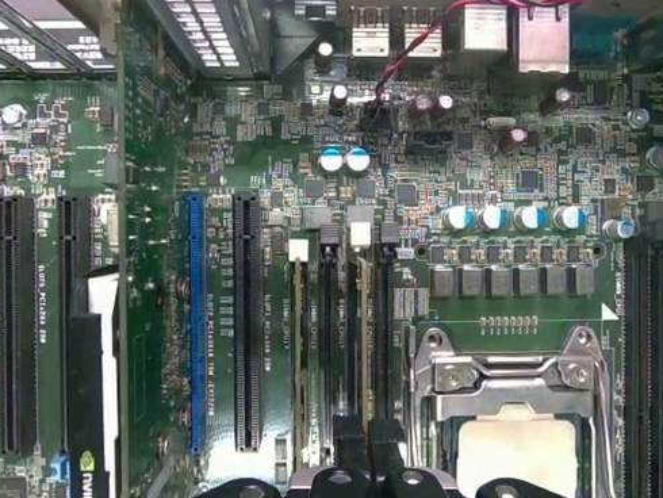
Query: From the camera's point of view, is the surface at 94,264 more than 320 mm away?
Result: No.
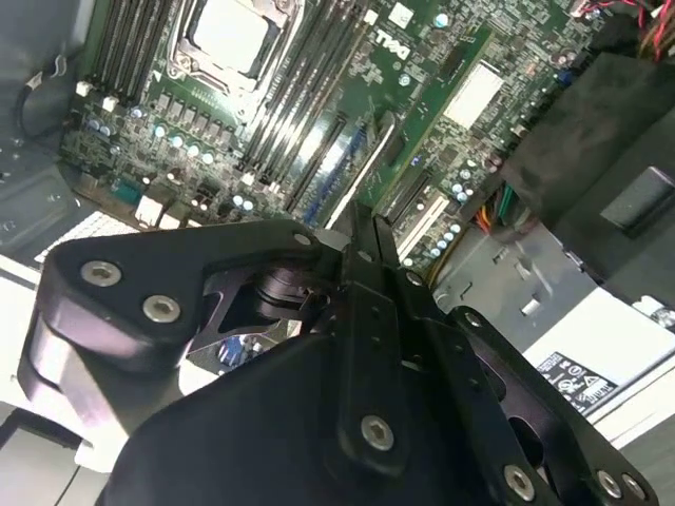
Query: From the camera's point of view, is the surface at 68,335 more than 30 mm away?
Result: Yes.
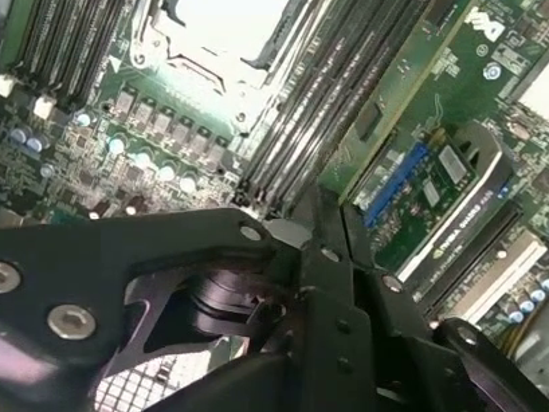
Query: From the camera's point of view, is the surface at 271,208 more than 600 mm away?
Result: No.
